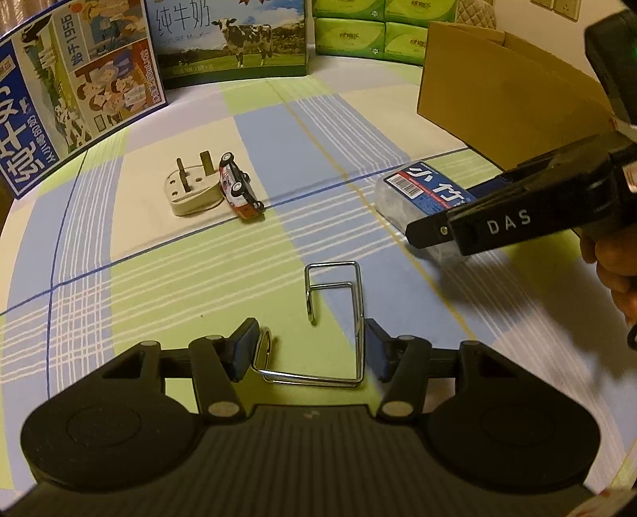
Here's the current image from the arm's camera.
[request] Which one's nearer, the spot at (497, 61) or the spot at (361, 133)?
[reply] The spot at (497, 61).
[request] Which is more close to camera, the spot at (70, 131) or the spot at (537, 212)?
[reply] The spot at (537, 212).
[request] What's the camera's distance to the spot at (258, 203)?
[reply] 22.4 cm.
[request] How far does the spot at (87, 215) lie from the point of view of this shot?
[reply] 23.9 cm.
